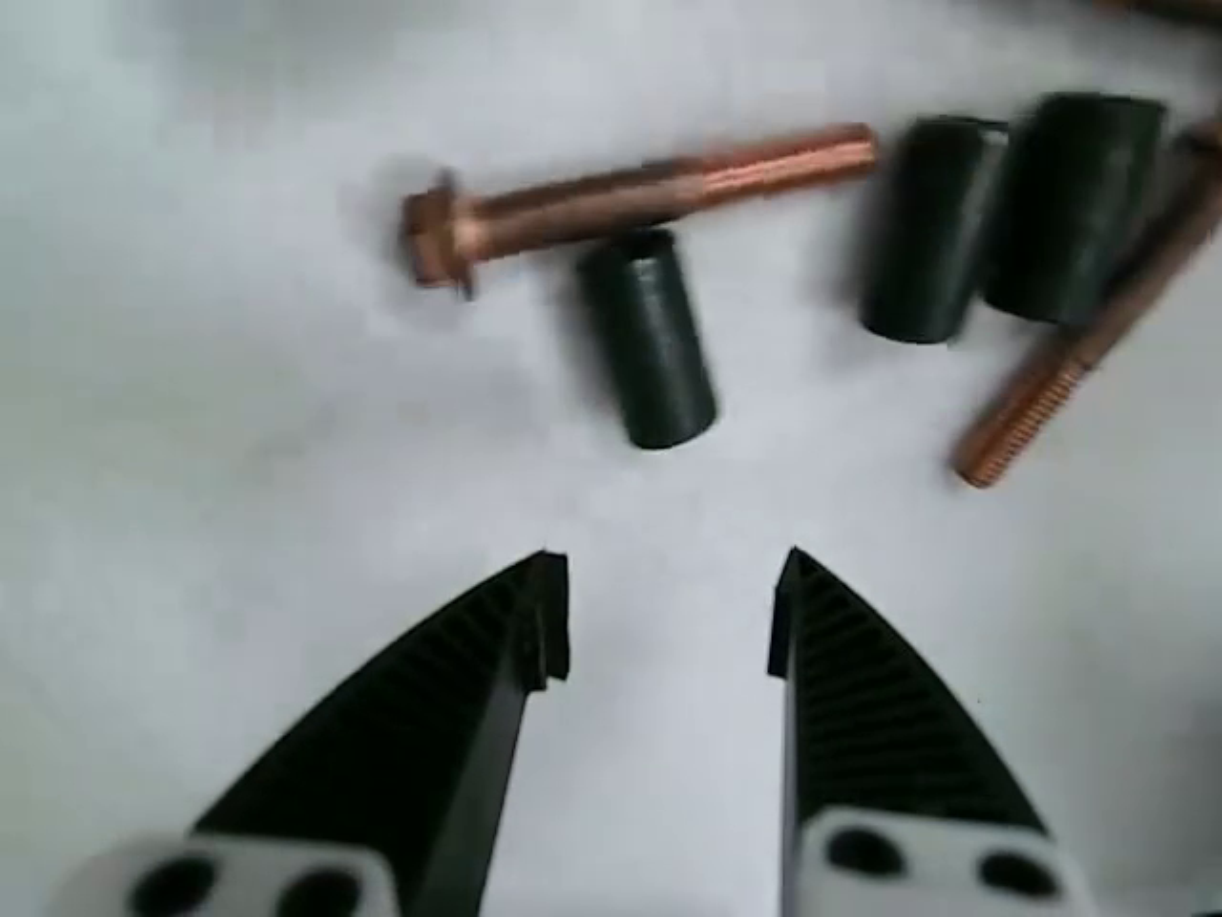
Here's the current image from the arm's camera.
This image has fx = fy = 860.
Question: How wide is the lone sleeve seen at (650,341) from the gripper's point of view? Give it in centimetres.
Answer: 1.7 centimetres

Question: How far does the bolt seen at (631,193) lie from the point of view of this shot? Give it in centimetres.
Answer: 13.4 centimetres

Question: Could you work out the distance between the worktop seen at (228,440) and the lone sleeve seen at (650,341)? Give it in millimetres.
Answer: 86 millimetres

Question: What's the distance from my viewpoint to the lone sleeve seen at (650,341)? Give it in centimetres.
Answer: 14.3 centimetres

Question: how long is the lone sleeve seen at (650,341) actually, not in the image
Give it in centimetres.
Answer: 3.7 centimetres

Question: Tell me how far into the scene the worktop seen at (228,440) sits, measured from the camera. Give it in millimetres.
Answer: 167 millimetres

